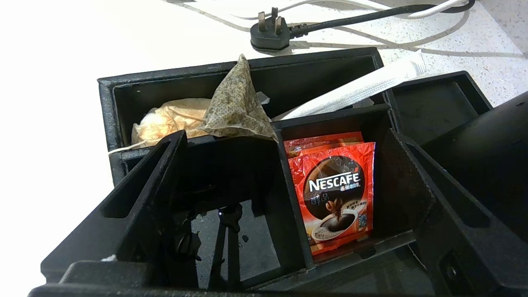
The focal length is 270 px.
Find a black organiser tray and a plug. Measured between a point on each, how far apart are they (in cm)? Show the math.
Black organiser tray: pixel (439, 101), depth: about 28.7 cm
Plug: pixel (270, 30), depth: about 26.4 cm
Gap in the image plane: about 19.5 cm
Depth gap = 28.7 - 26.4 = 2.3 cm
Straight-line distance = sqrt(gap in the image plane^2 + depth gap^2) = sqrt(19.5^2 + 2.3^2) = 19.6 cm
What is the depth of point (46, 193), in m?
0.18
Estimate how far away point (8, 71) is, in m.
0.21
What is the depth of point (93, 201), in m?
0.18
